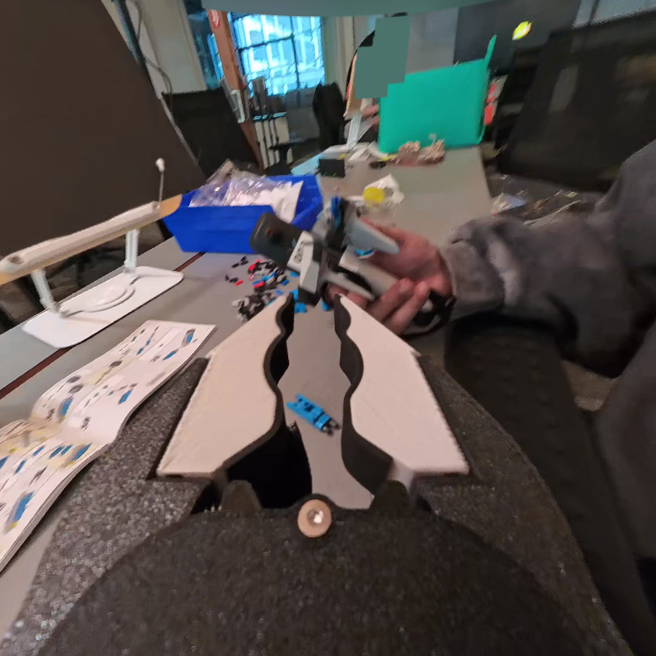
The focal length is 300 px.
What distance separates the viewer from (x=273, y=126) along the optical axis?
3905 mm

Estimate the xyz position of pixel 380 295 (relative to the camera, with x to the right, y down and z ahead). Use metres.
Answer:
(0.047, -0.030, 0.274)

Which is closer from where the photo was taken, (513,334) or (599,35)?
(513,334)

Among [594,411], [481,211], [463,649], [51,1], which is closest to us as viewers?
[463,649]

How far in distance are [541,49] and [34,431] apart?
3.643 m

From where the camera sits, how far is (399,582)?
1.78 inches

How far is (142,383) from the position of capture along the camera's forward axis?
0.333 metres

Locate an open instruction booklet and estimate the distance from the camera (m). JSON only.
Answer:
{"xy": [91, 404], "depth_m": 0.309}

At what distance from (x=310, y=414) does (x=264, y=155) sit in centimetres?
472.0

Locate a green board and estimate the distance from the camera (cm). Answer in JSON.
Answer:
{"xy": [432, 107], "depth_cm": 115.6}

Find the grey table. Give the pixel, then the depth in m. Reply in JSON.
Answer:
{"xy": [444, 184], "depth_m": 0.841}

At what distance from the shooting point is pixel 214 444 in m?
0.067

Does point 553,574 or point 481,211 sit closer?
point 553,574

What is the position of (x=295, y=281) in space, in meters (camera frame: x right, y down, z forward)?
(-0.056, -0.079, 0.500)

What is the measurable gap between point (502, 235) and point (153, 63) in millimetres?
5640

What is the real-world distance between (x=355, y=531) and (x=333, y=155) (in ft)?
5.481

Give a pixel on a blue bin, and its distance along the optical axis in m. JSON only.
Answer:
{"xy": [233, 223], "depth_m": 0.569}

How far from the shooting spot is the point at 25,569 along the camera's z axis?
0.209 metres

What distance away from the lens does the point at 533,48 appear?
237.6 centimetres

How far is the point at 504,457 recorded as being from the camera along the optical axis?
67 millimetres

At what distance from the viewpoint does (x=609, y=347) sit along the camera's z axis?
300mm

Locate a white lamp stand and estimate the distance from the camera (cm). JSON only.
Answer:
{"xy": [98, 308], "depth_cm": 49.0}
